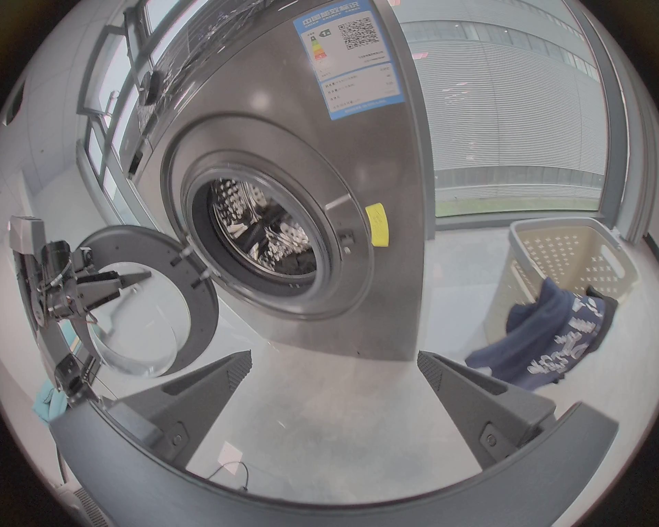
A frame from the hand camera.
Is point (444,306) or point (275,341) the nearer one? -> point (444,306)
Is point (480,270) or point (379,233) the nearer one? -> point (379,233)
Is point (369,119) or point (356,278) the nearer one? -> point (369,119)
